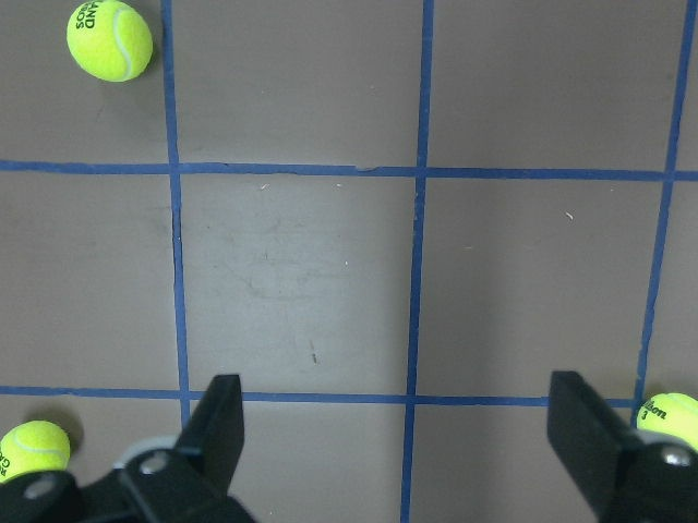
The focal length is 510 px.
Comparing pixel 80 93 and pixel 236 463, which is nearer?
pixel 236 463

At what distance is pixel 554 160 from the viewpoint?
0.491m

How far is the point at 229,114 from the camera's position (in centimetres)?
48.4

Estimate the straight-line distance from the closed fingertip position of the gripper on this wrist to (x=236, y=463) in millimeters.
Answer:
52

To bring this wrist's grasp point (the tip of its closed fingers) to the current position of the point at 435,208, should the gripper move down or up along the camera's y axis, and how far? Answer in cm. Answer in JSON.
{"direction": "up", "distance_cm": 8.9}

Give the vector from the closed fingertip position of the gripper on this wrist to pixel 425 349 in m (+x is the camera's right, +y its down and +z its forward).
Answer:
(0.059, 0.055, 0.371)

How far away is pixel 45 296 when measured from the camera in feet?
1.708

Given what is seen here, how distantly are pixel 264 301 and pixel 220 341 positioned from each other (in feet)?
0.210

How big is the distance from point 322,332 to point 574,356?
0.263 meters

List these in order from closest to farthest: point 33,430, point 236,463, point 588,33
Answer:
point 236,463 < point 588,33 < point 33,430

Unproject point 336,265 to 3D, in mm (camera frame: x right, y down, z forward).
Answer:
(-22, 6, 512)

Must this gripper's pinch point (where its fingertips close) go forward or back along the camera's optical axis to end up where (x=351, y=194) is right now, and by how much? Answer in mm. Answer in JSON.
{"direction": "forward", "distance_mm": 339}

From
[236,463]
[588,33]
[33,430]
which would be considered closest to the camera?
[236,463]

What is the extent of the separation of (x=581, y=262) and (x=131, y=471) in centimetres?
49.5

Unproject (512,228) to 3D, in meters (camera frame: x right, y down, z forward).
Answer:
(0.152, -0.031, 0.504)

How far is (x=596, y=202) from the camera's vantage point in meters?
0.498

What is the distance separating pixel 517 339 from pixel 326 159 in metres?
0.267

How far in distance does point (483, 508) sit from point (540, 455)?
0.087 m

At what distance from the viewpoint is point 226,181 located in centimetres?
49.7

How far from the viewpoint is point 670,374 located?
0.534 meters

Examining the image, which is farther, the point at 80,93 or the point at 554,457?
the point at 554,457

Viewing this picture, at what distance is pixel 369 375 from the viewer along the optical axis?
0.536 metres

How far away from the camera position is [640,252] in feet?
1.667

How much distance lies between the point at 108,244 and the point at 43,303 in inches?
3.78

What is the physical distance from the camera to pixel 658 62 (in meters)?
0.473

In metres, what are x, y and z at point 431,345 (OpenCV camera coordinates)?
(0.076, 0.090, 0.529)
